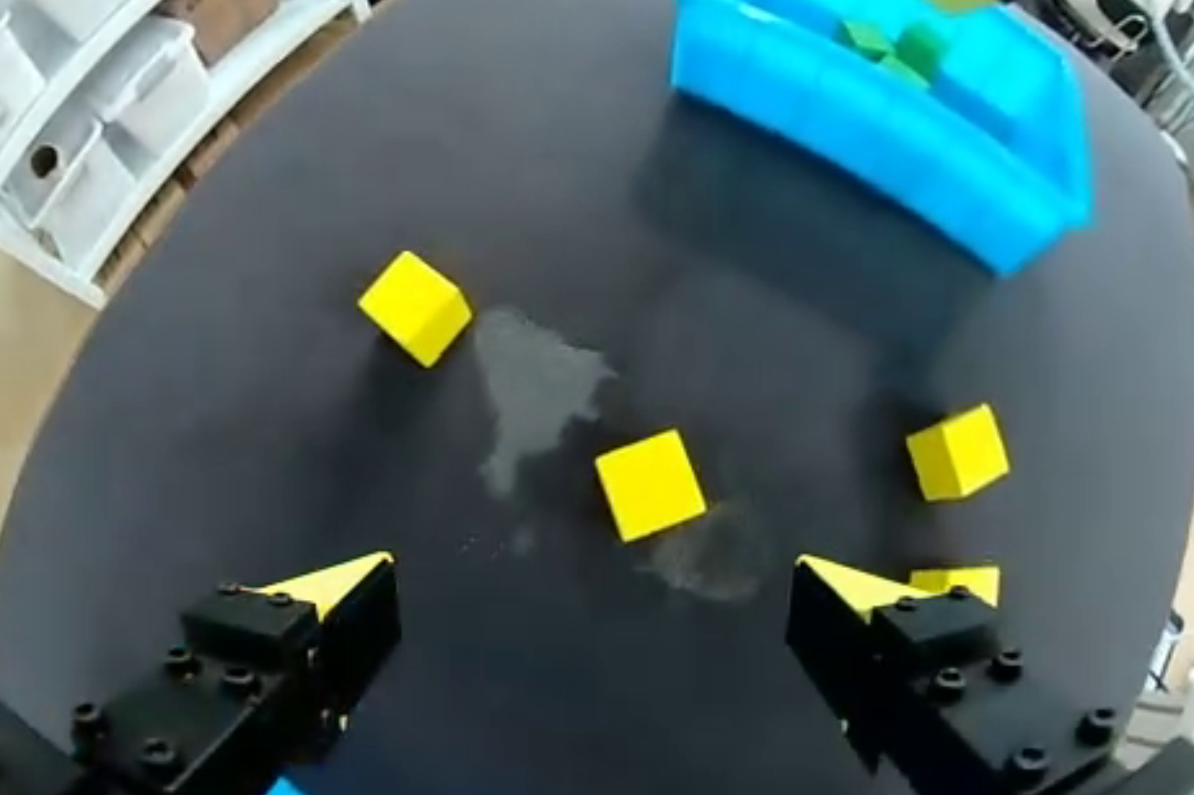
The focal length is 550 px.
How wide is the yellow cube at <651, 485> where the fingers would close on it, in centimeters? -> 3.0 centimeters.
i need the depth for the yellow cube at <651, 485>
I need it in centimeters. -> 18.0 centimeters.
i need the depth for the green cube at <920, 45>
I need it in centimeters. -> 25.3 centimeters.
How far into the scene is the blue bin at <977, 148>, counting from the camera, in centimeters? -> 18.5 centimeters.
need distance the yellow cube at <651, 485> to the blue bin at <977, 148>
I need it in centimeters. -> 20.5 centimeters.
